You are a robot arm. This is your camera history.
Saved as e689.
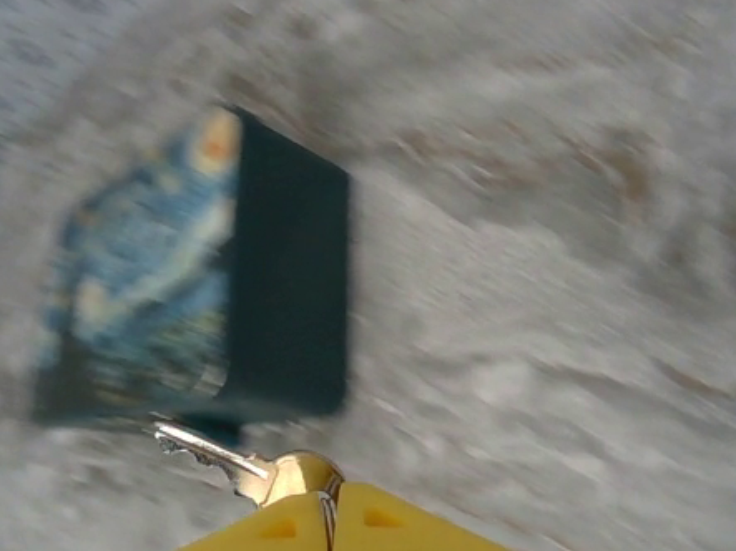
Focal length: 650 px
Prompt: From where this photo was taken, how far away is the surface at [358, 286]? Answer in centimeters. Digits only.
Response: 30.2

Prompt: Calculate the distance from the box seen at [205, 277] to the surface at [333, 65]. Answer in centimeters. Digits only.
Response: 16.7

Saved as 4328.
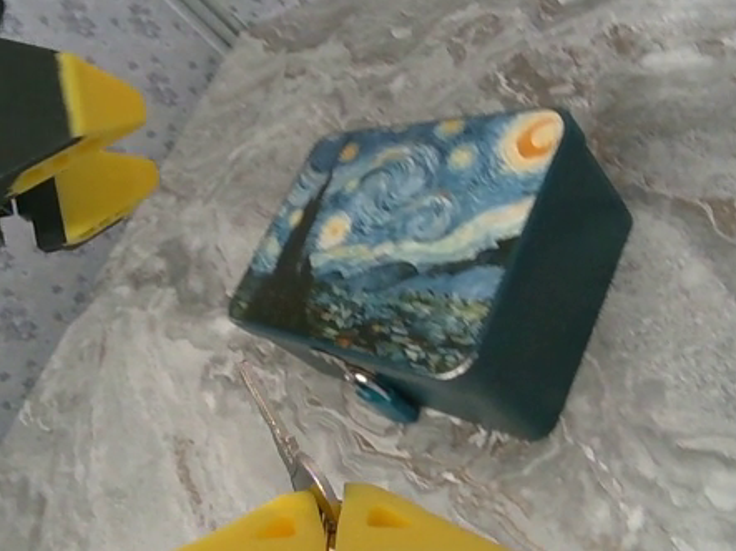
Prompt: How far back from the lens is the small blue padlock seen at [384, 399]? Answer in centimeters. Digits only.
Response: 32.5

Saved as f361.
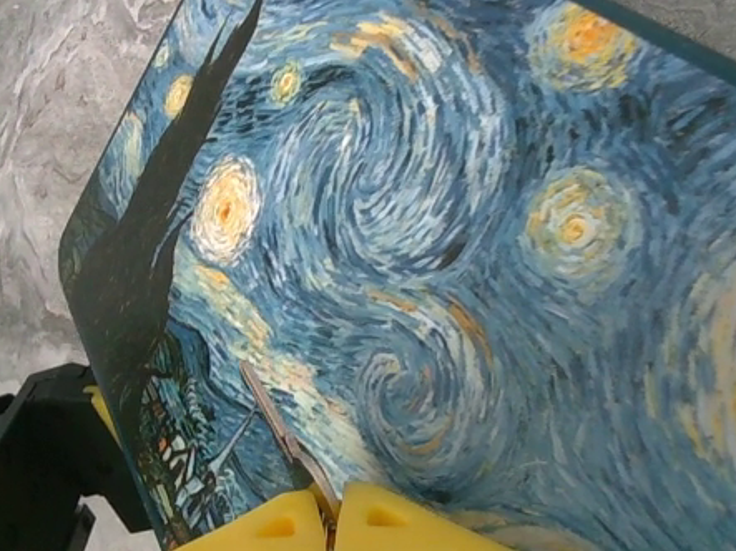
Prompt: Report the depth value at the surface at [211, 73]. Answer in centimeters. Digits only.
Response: 14.6

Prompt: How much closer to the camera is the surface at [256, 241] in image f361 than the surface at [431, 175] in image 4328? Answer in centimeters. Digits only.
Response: 18.3

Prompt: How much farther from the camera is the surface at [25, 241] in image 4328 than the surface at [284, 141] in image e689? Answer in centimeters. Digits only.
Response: 43.1

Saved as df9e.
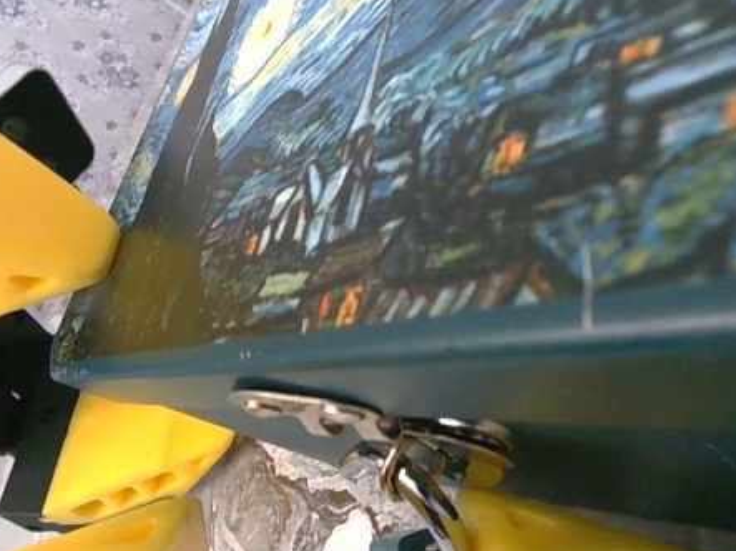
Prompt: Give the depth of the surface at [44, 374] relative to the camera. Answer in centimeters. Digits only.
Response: 21.6

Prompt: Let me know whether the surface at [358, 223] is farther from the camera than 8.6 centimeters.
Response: No

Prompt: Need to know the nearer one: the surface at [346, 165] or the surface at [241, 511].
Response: surface at [346, 165]

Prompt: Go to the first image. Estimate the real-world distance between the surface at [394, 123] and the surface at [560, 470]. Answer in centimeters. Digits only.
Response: 17.7

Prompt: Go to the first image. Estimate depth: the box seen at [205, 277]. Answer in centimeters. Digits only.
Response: 25.3

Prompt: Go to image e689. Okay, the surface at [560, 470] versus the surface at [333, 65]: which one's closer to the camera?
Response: surface at [560, 470]

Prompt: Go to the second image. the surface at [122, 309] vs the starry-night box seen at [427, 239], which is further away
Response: surface at [122, 309]

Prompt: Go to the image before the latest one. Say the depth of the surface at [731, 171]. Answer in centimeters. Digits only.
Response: 7.6

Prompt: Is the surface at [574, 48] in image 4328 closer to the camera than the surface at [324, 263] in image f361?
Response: No

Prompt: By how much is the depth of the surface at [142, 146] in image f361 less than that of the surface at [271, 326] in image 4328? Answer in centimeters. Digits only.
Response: 16.6

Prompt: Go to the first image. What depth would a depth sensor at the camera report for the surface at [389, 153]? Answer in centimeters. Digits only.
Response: 31.3

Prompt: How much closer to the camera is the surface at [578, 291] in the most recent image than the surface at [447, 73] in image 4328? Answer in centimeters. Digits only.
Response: 43.9

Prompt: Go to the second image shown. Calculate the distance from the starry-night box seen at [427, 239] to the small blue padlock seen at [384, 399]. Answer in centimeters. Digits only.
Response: 8.8

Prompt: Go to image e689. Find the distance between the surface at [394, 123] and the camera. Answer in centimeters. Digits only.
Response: 31.6

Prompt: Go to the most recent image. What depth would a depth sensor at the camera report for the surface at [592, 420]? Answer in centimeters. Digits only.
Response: 6.2

